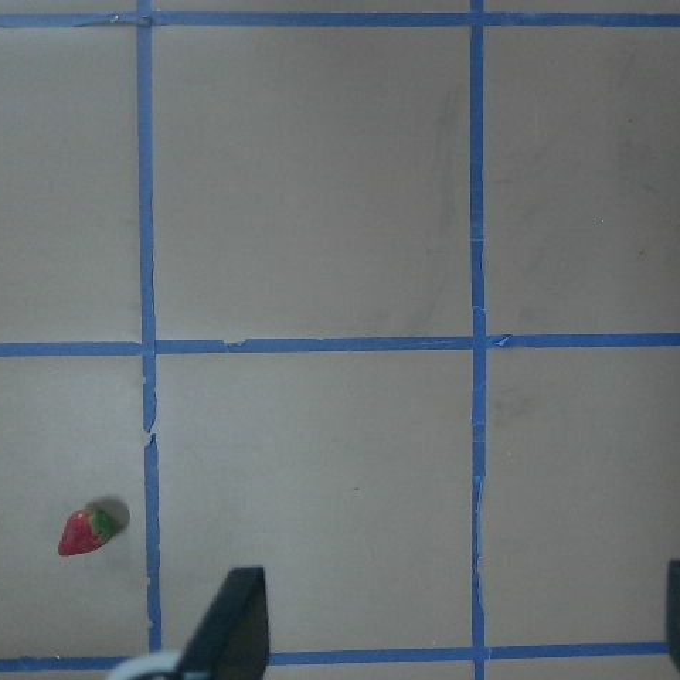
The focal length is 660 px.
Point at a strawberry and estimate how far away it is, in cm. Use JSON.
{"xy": [91, 524], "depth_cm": 46.8}
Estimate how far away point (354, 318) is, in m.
0.489
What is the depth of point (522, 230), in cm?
49.2
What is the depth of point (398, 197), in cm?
48.7
